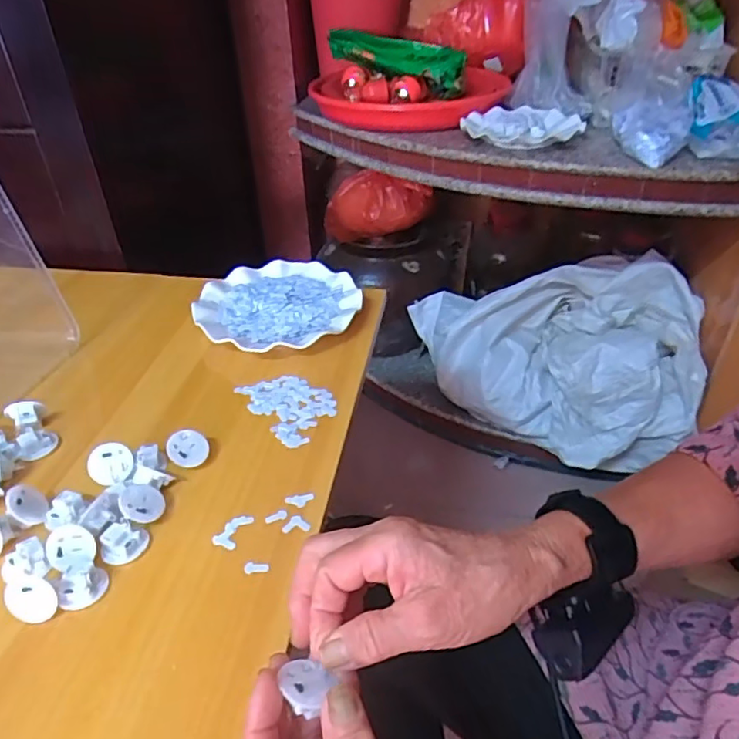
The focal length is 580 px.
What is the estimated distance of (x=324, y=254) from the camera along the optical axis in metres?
1.25

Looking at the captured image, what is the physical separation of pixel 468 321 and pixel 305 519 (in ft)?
2.39

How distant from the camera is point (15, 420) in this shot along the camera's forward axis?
518 millimetres

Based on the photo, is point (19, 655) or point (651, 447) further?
point (651, 447)

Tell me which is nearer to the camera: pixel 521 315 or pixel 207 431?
pixel 207 431

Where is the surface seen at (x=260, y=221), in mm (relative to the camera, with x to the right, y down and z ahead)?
(-238, -324, 1274)

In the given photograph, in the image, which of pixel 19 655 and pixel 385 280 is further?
pixel 385 280

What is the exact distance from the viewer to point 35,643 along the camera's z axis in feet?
1.21

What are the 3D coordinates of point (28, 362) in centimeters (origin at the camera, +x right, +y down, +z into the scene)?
(-36.1, -0.7, 61.9)

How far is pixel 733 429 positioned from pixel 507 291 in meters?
0.70

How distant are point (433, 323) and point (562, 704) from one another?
84.6 cm

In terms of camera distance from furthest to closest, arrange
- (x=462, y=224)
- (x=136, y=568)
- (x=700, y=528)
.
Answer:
(x=462, y=224) > (x=136, y=568) > (x=700, y=528)

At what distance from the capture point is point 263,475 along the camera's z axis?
18.92 inches

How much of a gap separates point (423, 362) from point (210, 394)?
81.0 centimetres

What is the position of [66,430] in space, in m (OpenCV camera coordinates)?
(-0.276, 0.056, 0.532)

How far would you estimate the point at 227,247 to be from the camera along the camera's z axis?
1266 millimetres

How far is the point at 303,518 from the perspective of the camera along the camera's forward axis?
0.44 m

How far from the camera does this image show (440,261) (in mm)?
1275

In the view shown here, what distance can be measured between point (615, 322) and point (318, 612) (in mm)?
888

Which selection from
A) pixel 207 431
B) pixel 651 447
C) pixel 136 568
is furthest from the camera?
pixel 651 447

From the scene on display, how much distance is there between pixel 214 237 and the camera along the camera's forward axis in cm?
124.4

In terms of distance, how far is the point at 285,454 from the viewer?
49.9cm

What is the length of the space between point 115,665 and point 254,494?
14.7 cm
